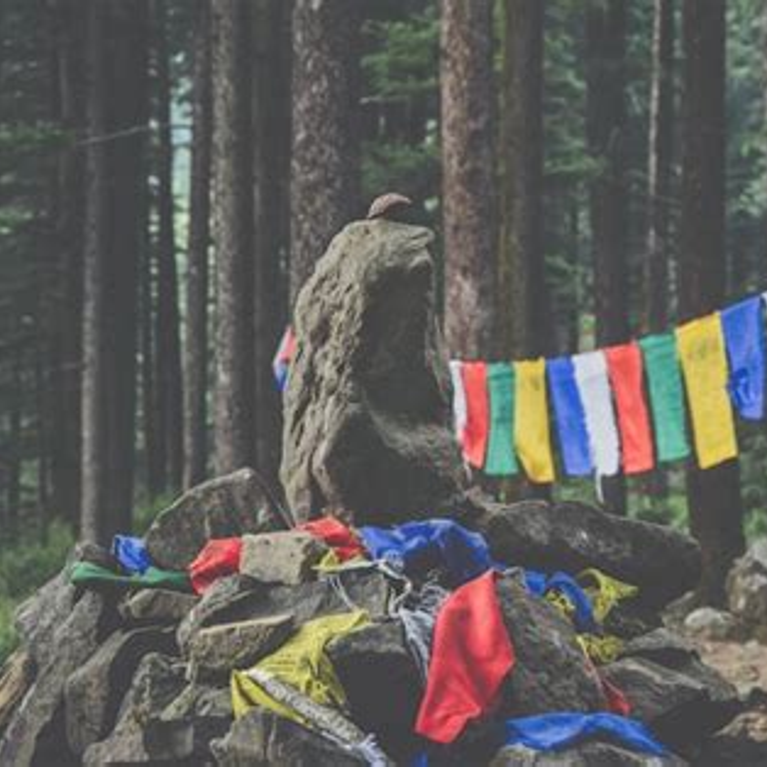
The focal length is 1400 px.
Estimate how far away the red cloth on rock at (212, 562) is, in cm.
745.3
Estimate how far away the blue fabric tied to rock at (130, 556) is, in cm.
803.9
